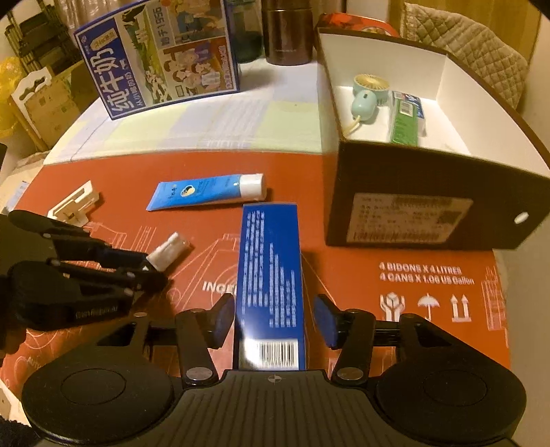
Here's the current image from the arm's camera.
From where this photo was taken, how far away is the spot at pixel (193, 297)?
A. 58 mm B. 30 mm C. 215 mm D. 112 mm
C.
Of the spot at pixel (490, 213) and the spot at pixel (184, 130), which is a longer way from the camera?
A. the spot at pixel (490, 213) B. the spot at pixel (184, 130)
B.
Where along the depth axis is the spot at pixel (446, 97), counting from the camera?
A. 337 mm B. 163 mm
A.
Report the depth value at the spot at pixel (421, 72).
A. 716 mm B. 160 mm C. 76 mm D. 338 mm
D.
The spot at pixel (151, 209) closer than the spot at pixel (392, 333)?
A. Yes B. No
B.
